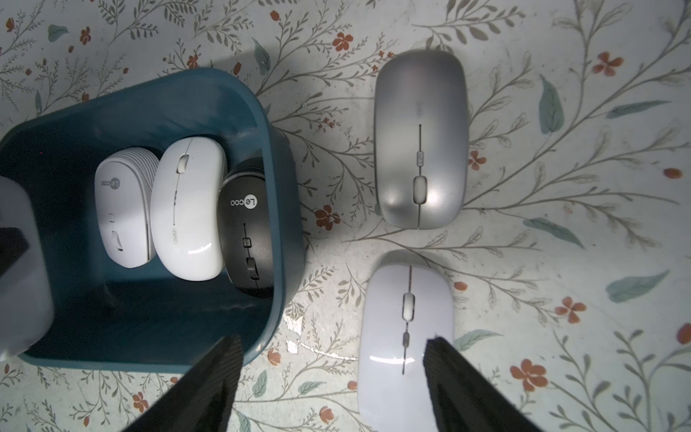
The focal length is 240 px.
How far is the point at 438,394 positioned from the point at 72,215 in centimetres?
31.5

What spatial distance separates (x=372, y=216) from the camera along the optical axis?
18.0 cm

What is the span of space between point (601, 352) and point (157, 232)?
30.5cm

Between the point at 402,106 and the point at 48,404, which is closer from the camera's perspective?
the point at 402,106

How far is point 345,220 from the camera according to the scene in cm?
18.5

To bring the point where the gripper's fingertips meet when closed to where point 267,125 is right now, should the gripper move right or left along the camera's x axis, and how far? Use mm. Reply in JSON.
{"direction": "left", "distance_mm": 36}

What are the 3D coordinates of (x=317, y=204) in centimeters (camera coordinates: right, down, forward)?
(-1.4, -0.5, 19.0)

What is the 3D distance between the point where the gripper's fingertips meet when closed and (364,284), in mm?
89

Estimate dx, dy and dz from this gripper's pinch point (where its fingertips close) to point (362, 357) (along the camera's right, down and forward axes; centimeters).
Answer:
(1.7, 3.9, 6.4)

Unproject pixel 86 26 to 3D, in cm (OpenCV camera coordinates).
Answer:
(-25.7, -17.8, 24.9)

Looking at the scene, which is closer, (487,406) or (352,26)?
(487,406)

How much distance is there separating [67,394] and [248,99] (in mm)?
360

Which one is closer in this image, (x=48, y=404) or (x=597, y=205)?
(x=597, y=205)

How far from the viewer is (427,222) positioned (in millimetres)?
156

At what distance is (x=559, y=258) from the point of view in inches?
5.92

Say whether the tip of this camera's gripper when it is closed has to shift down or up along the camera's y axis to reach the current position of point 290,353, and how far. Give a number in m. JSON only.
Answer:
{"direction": "down", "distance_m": 0.056}

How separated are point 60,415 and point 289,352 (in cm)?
28.4

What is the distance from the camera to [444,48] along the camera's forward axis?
167 millimetres

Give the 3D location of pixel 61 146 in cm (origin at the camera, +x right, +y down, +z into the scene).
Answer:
(-21.6, -4.8, 19.1)

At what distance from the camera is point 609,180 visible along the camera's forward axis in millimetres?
144

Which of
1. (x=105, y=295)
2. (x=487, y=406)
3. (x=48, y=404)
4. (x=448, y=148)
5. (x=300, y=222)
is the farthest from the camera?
(x=48, y=404)

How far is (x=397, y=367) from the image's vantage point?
15.1cm

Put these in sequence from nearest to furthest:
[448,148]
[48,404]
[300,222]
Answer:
[448,148]
[300,222]
[48,404]

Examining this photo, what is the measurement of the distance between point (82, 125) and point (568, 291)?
1.123 feet

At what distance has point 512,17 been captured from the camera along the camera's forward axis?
156mm

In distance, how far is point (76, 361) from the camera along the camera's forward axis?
166 mm

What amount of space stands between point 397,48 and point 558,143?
12.0 cm
